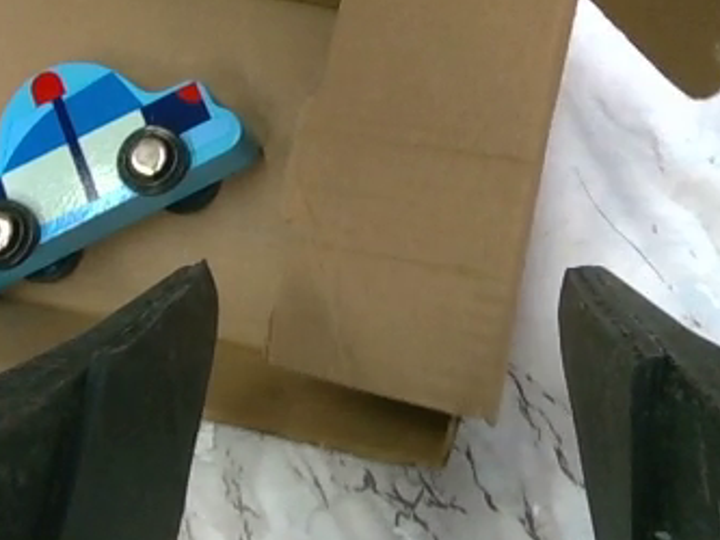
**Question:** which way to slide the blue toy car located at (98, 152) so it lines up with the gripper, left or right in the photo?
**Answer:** Right

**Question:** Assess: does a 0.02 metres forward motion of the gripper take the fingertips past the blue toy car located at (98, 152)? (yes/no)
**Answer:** No

